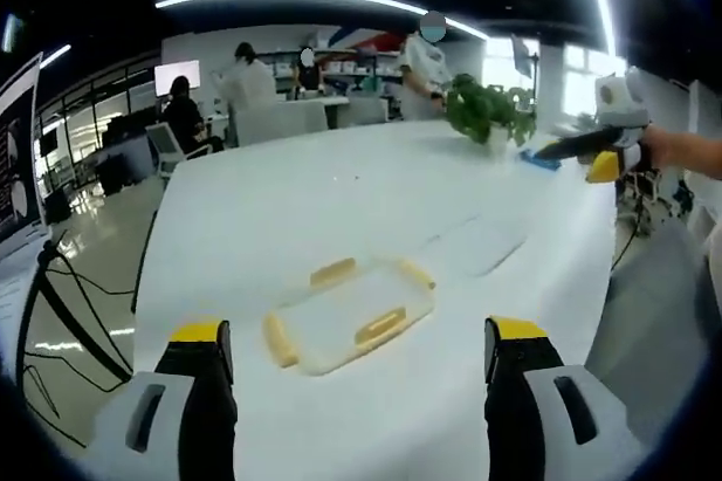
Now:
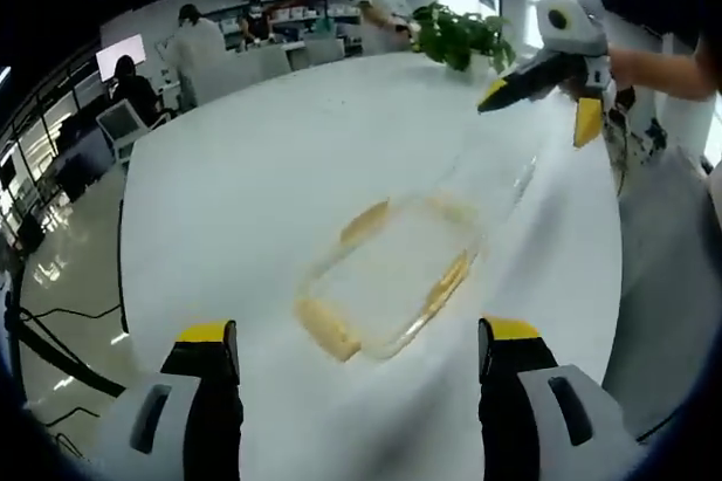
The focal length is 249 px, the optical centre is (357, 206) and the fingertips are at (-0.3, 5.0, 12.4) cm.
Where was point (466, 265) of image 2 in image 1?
[404, 320]
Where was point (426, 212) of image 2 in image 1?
[395, 273]
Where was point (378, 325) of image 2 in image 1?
[316, 349]
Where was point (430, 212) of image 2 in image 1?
[398, 273]
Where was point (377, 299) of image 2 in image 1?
[324, 330]
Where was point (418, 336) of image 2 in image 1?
[346, 365]
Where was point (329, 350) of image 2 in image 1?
[276, 357]
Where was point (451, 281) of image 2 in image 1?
[382, 330]
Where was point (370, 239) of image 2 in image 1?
[337, 286]
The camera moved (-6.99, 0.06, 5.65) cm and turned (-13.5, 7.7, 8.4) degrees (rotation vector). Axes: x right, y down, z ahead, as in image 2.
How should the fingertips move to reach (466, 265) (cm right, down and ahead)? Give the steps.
Same point in image 1: (404, 320)
Lens distortion: small
Corrected for the turn = (404, 320) rotated by (13.5, -7.7, -8.4) degrees = (378, 249)
Disparity in x = 378 - 466 = -88 px
Pixels from centre = 378 - 357 = 21 px
Depth = (focal length · move right - pixels from centre · move ahead) / disparity = (249 · (-6.99) - 21 · 5.65) / (-88) = (-1740.51 - 118.65) / (-88) = -1859.16 / (-88) = 21.1 cm
Right of the camera ≈ 10.1 cm
Down from the camera ≈ 5.5 cm
From the fingertips = (right, down, depth) - fingertips = (10.1, 5.5, 21.1) - (-0.3, 5.0, 12.4) = (10.4, 0.5, 8.7) cm
Would the fingertips close on that exact spot? no
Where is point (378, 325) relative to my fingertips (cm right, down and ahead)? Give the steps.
Same point in image 1: (316, 349)
Lens distortion: large, but it has little effect on this depth
Corrected for the turn = (316, 349) rotated by (13.5, -7.7, -8.4) degrees = (303, 288)
Disparity in x = 303 - 378 = -75 px
Pixels from centre = 303 - 357 = -54 px
Depth = (focal length · move right - pixels from centre · move ahead) / disparity = (249 · (-6.99) - (-54) · 5.65) / (-75) = (-1740.51 - (-305.1)) / (-75) = -1435.41 / (-75) = 19.1 cm
Right of the camera ≈ 1.8 cm
Down from the camera ≈ 10.0 cm
From the fingertips = (right, down, depth) - fingertips = (1.8, 10.0, 19.1) - (-0.3, 5.0, 12.4) = (2.1, 5.0, 6.7) cm
Would the fingertips close on that exact spot? no
